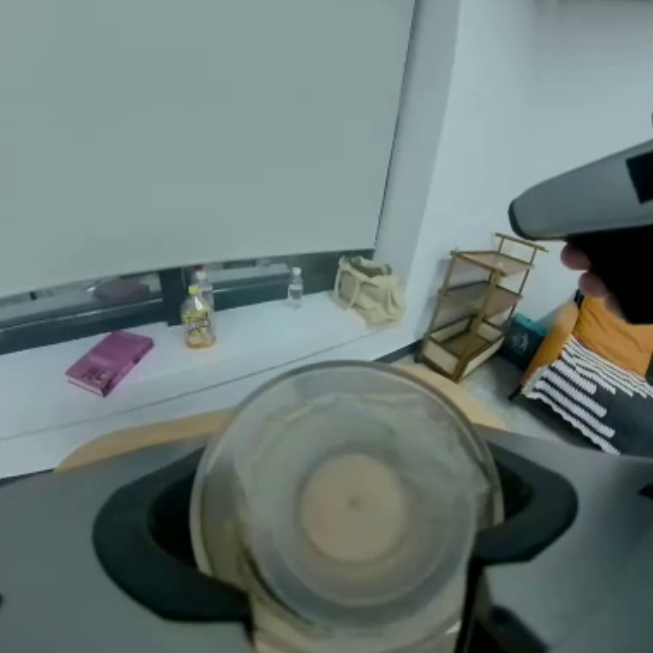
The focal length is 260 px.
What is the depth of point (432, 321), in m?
1.391
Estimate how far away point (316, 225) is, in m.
0.976
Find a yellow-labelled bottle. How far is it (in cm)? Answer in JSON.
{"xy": [197, 316], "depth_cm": 70.5}
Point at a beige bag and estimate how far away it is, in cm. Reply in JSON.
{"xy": [369, 288], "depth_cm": 105.9}
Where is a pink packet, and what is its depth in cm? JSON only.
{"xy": [117, 352], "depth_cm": 62.8}
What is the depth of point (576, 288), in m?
1.366
